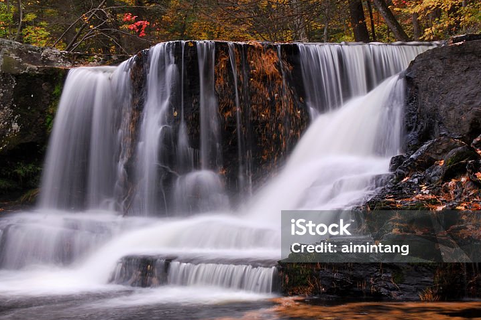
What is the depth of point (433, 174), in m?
7.547
